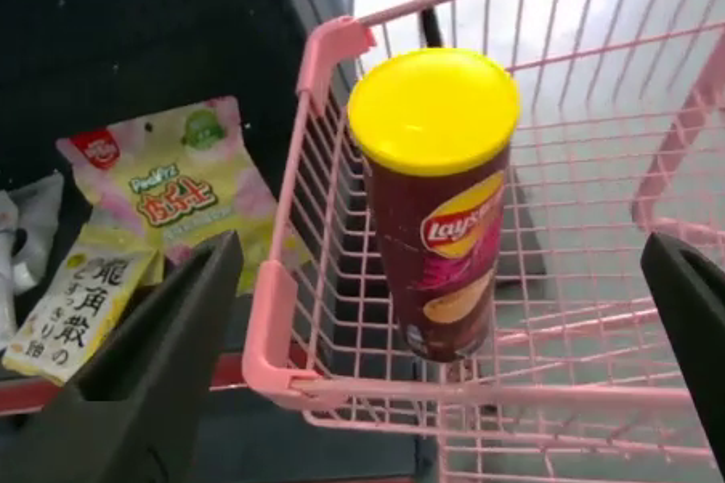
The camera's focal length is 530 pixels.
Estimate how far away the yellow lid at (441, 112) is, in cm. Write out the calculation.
Real span ≈ 6.8 cm
Edges: (348, 112), (518, 112)
Span in the image = 518 - 348 = 170 px
Depth = focal length * real span / span in the image = 530 * 6.8 / 170 = 21.2 cm
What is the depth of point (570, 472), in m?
0.853
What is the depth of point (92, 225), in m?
0.658
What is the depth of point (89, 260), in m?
0.618
